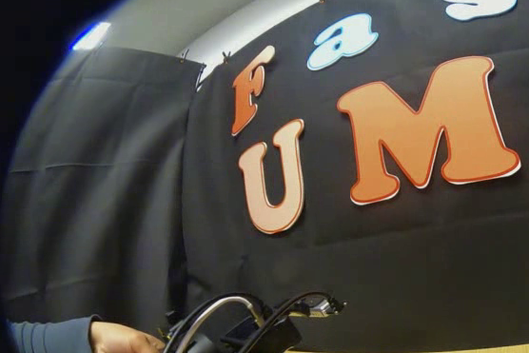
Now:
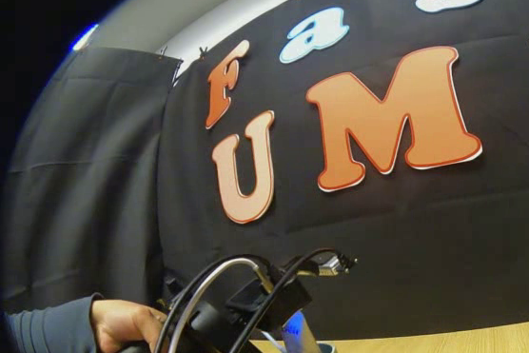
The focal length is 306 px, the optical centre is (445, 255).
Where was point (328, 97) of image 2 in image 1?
[360, 106]
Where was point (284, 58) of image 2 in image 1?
[311, 65]
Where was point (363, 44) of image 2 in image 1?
[394, 52]
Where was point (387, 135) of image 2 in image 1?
[422, 148]
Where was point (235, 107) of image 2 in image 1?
[262, 114]
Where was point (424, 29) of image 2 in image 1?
[456, 37]
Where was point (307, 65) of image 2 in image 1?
[336, 72]
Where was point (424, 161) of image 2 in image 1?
[462, 175]
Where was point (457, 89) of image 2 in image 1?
[493, 102]
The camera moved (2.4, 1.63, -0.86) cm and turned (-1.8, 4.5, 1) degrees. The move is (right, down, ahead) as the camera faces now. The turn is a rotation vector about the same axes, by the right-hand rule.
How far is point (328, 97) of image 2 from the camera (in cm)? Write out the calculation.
In image 1: (360, 106)
Lens distortion: too large to triangulate
Depth by eye ≈ 58.5 cm
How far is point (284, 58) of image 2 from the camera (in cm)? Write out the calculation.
In image 1: (311, 65)
Lens distortion: too large to triangulate
Depth by eye ≈ 60.9 cm
